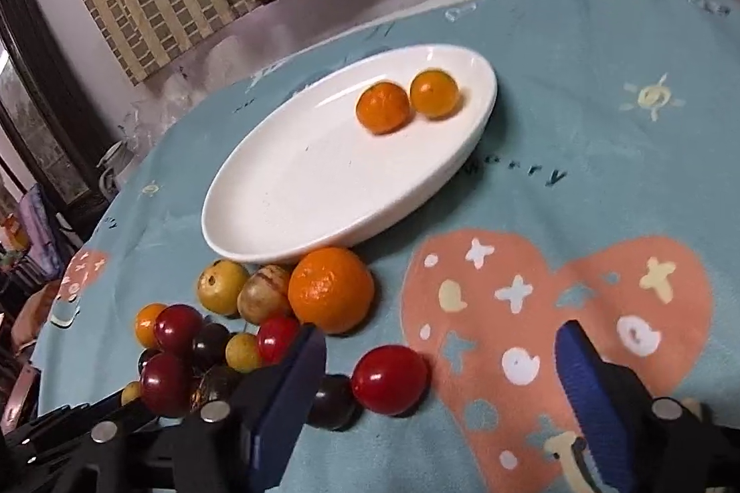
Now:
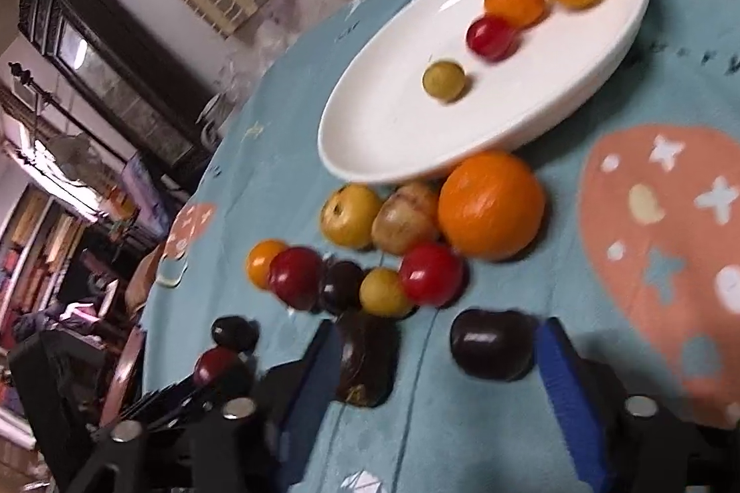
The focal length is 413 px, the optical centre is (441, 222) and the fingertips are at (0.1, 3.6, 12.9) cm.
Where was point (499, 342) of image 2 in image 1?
[329, 399]
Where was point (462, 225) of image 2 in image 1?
[304, 304]
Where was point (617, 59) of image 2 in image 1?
[450, 172]
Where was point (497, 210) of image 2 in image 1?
[331, 295]
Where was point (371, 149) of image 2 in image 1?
[244, 230]
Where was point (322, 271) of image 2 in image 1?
[198, 330]
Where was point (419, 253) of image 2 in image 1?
[272, 324]
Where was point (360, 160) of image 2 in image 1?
[233, 239]
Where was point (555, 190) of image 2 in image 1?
[384, 280]
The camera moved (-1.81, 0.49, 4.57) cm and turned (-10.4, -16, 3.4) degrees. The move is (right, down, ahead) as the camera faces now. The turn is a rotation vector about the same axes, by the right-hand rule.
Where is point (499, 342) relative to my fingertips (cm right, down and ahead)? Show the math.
Match in image 1: (329, 399)
Lens distortion: too large to triangulate
Depth: about 13.8 cm
Right of the camera = (x - centre x) * depth / focal length = (499 - 441) * 13.8 / 413 = 1.9 cm
Down from the camera = (y - centre y) * depth / focal length = (342 - 222) * 13.8 / 413 = 4.0 cm
From the fingertips = (right, down, depth) - fingertips = (1.9, 4.0, 13.8) - (0.1, 3.6, 12.9) = (1.8, 0.4, 0.9) cm
If I closed now, would that point be between the fingertips? maybe
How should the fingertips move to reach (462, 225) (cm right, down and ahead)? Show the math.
Match in image 1: (304, 304)
Lens distortion: too large to triangulate
Depth: about 16.7 cm
Right of the camera = (x - centre x) * depth / focal length = (462 - 441) * 16.7 / 413 = 0.8 cm
Down from the camera = (y - centre y) * depth / focal length = (225 - 222) * 16.7 / 413 = 0.1 cm
From the fingertips = (right, down, depth) - fingertips = (0.8, 0.1, 16.7) - (0.1, 3.6, 12.9) = (0.7, -3.5, 3.8) cm
If I closed now, would that point be between the fingertips? no
